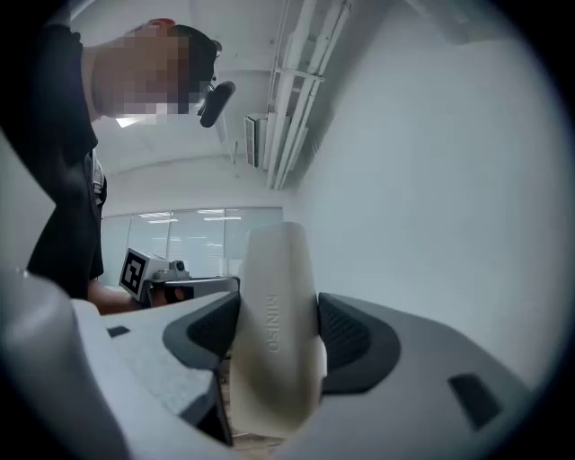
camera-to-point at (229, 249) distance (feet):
7.3
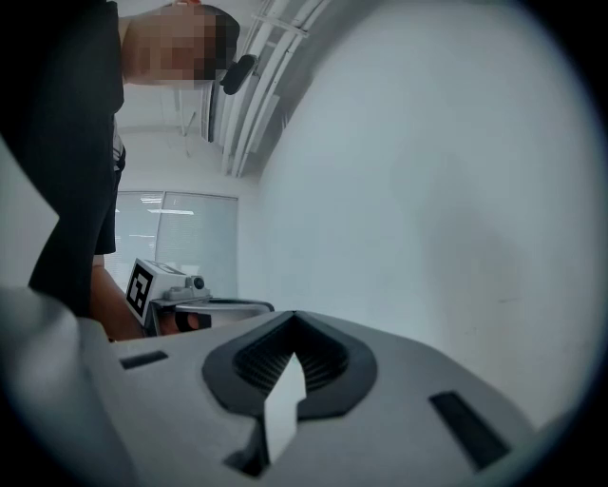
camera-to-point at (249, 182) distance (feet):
6.8
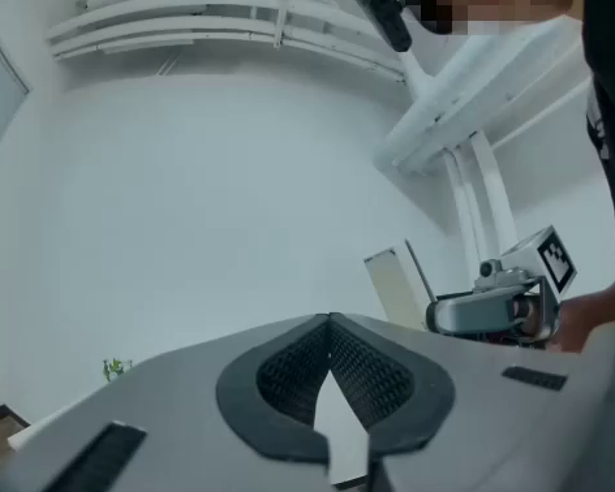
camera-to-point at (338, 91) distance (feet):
4.1
